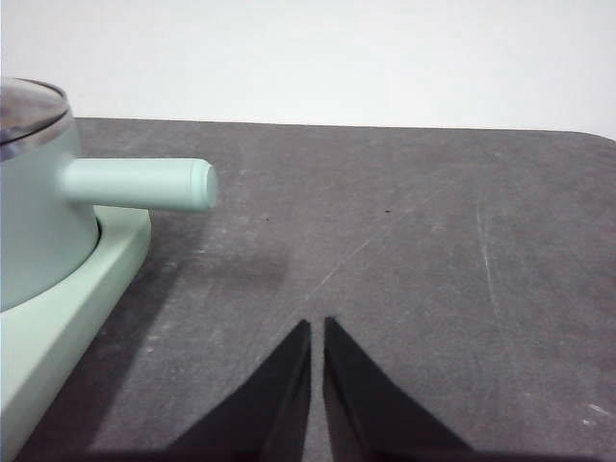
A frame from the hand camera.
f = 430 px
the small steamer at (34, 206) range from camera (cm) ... 23.2
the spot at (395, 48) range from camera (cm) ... 65.1
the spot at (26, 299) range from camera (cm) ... 24.3
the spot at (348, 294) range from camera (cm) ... 34.3
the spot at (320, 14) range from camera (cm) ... 63.2
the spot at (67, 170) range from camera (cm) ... 24.5
